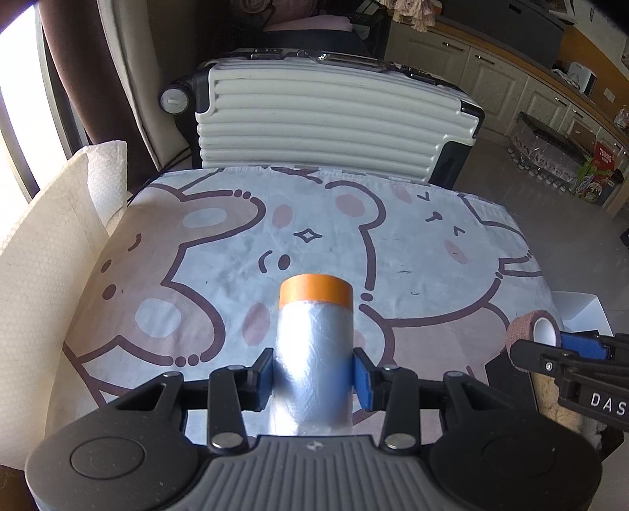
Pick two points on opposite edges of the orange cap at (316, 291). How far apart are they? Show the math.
True span ≈ 3.8 cm
Edge pixels: (280, 290), (352, 292)
Apparent span = √((352 − 280)² + (292 − 290)²) = 72 px
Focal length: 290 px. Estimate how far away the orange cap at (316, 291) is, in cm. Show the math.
Distance = focal length × true span ÷ apparent span = 290 × 3.8 ÷ 72 = 15.3 cm
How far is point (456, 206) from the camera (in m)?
0.471
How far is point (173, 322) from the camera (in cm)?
30.3
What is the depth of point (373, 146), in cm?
44.6
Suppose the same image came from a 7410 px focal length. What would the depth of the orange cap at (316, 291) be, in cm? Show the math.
Distance = focal length × true span ÷ apparent span = 7410 × 3.8 ÷ 72 = 391.1 cm
